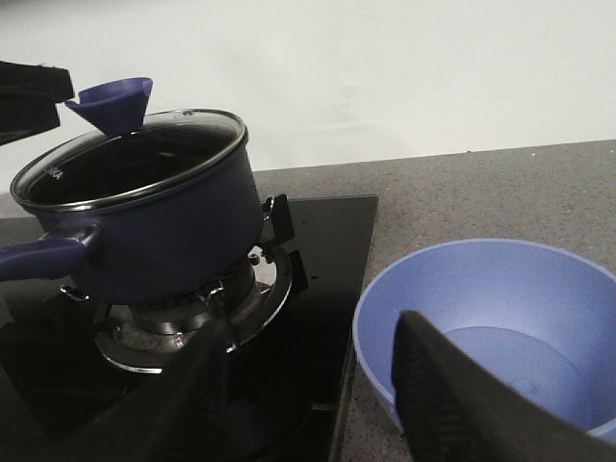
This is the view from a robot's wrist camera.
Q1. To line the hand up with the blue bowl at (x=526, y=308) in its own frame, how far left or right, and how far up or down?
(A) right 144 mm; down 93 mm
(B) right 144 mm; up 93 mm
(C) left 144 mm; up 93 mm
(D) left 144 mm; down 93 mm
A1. (A) right 144 mm; down 93 mm

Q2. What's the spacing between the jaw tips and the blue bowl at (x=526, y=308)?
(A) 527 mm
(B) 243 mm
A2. (B) 243 mm

